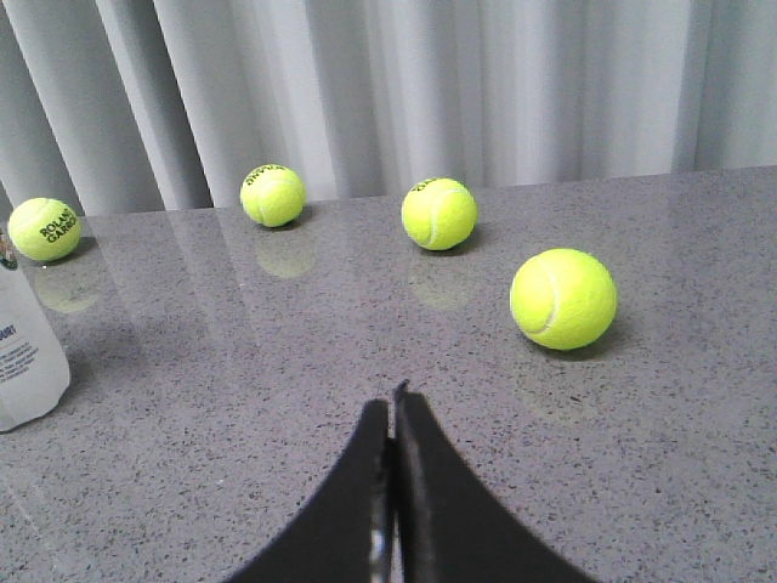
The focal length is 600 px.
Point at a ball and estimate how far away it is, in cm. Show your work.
Position in the image: (562, 292)
Edges: (510, 299), (617, 299)
Apparent size = 617 − 510 = 107 px
Physical size ≈ 6.5 cm
Depth = focal length × physical size ÷ apparent size = 600 × 6.5 ÷ 107 = 36.4 cm
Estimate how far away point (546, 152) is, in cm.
66.1
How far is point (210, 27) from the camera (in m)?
0.656
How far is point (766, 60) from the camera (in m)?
0.589
